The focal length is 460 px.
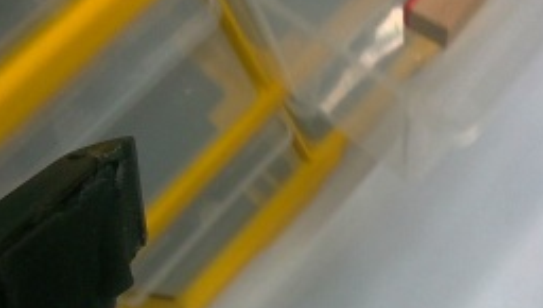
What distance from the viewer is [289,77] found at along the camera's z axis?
0.590 ft

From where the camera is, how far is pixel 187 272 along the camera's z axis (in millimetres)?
276

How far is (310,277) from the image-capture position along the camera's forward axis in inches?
11.77

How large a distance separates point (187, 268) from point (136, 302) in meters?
0.05

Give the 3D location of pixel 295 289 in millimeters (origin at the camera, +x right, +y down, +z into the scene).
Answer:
(17, 87, 299)

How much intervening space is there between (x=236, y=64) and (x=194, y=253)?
125mm

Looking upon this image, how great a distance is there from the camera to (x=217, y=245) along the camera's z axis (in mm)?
282

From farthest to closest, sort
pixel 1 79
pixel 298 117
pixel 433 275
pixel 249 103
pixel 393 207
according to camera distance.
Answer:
1. pixel 393 207
2. pixel 433 275
3. pixel 298 117
4. pixel 249 103
5. pixel 1 79

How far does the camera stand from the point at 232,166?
220mm

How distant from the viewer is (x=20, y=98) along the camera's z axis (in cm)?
13.2

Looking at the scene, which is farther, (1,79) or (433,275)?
(433,275)

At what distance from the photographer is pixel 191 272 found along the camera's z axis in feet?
0.92

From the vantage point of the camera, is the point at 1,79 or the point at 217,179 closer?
the point at 1,79

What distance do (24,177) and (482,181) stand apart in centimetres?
25.6

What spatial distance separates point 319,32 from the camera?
12.9 centimetres

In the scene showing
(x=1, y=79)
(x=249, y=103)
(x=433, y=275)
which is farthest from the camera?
(x=433, y=275)

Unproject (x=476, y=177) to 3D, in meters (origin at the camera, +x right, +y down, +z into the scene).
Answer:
(0.136, 0.016, 0.292)

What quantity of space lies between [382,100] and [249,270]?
0.21 meters

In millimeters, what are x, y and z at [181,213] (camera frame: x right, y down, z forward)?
(-40, 27, 215)

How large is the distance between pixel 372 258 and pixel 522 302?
0.304 ft

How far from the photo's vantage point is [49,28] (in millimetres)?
131

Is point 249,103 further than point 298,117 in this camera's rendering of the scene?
No

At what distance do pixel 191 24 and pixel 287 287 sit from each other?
200 mm
